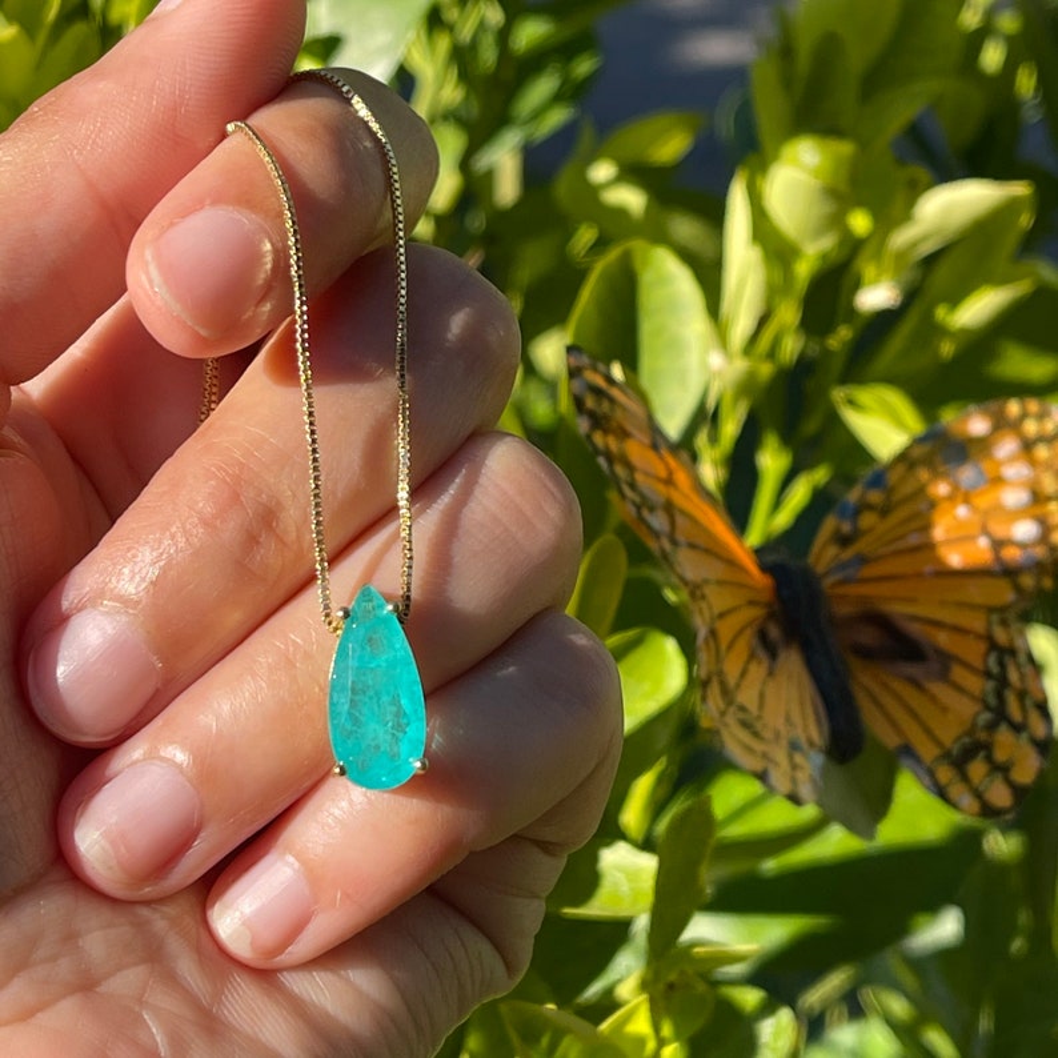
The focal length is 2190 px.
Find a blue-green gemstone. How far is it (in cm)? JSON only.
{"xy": [376, 698], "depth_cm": 17.3}
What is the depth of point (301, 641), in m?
0.184
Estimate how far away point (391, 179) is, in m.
0.191
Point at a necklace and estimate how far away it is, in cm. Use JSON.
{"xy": [371, 620], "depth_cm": 17.5}
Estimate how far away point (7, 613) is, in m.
0.184
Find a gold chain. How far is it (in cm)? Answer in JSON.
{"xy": [304, 351], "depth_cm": 18.2}
